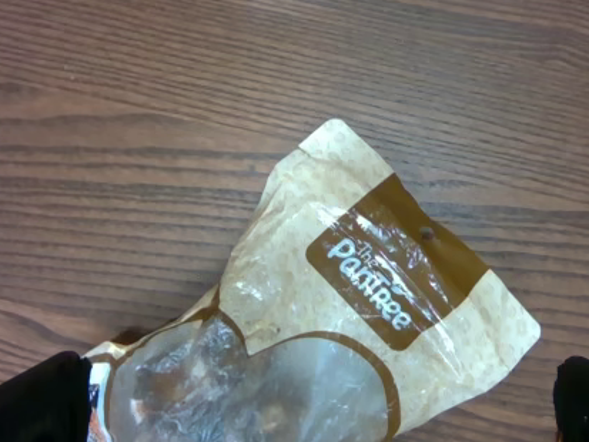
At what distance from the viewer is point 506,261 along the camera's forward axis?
0.815ft

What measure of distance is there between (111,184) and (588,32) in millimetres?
285

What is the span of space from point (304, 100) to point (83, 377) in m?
0.195

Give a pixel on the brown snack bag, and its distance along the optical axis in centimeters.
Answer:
(352, 310), 22.4 centimeters

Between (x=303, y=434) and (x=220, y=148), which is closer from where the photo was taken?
(x=303, y=434)

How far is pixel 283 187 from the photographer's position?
0.226 m

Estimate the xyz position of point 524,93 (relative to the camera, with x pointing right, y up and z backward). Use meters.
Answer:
(0.131, 0.073, -0.251)

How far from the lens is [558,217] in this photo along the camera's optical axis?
0.247m

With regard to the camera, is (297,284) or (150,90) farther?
(150,90)

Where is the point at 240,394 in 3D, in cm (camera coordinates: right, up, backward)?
(-2.5, -8.1, -22.2)

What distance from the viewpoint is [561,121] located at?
0.815 feet

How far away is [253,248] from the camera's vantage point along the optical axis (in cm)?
22.1

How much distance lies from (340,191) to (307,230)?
0.95 inches

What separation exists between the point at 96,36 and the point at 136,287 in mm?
143

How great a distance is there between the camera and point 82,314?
263 mm

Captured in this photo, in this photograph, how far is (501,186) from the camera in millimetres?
250

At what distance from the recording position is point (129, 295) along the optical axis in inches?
10.32

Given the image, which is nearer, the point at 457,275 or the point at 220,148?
the point at 457,275
